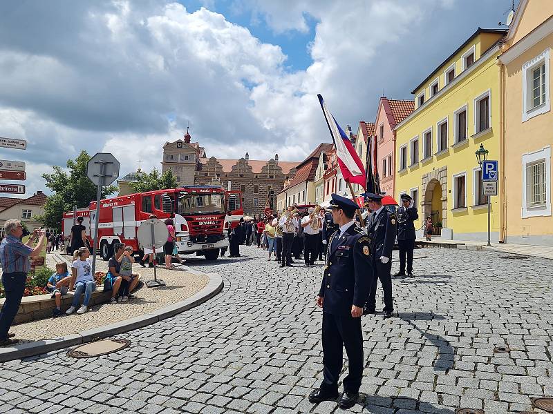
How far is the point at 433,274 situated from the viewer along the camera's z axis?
10.9 metres

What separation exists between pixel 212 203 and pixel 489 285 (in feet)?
37.3

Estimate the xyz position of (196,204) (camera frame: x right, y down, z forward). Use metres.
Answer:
(-3.04, -0.09, 17.78)

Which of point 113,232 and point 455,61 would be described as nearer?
point 113,232

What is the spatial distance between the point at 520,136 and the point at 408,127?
42.7 feet

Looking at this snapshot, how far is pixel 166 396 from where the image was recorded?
14.1 ft

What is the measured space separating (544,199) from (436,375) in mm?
15268

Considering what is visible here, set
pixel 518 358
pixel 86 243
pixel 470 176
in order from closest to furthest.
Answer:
pixel 518 358 < pixel 86 243 < pixel 470 176

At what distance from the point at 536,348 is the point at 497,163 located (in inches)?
587

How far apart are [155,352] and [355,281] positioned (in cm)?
298

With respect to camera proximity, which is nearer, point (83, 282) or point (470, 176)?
point (83, 282)

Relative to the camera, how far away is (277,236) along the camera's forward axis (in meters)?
15.9

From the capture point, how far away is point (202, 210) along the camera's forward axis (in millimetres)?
17859

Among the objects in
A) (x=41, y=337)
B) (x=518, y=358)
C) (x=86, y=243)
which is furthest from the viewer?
(x=86, y=243)

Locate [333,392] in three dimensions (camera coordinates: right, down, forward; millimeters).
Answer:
(502, 1639, 4109)

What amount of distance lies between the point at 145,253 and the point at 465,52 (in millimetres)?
18745

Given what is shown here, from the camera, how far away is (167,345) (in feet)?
19.8

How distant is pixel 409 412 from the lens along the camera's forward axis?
3.71 m

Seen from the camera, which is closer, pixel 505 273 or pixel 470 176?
pixel 505 273

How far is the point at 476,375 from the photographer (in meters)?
4.43

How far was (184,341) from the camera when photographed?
618 centimetres

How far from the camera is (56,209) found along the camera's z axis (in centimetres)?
5112

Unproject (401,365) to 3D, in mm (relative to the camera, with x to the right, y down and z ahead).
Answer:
(1284, 1633, 4809)
